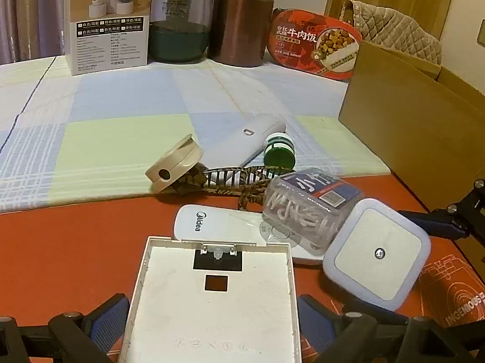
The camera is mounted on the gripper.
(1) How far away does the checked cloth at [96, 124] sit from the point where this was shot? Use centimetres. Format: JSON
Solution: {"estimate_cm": 32.6}
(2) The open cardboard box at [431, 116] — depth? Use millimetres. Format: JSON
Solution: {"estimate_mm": 260}
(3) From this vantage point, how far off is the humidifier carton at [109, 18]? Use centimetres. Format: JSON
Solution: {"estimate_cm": 38.6}
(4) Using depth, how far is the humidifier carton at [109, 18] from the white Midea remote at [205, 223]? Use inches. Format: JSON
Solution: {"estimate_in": 15.3}
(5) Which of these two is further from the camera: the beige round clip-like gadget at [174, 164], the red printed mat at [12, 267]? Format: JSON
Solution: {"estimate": "beige round clip-like gadget"}
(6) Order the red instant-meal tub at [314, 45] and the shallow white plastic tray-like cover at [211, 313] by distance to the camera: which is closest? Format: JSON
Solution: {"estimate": "shallow white plastic tray-like cover"}
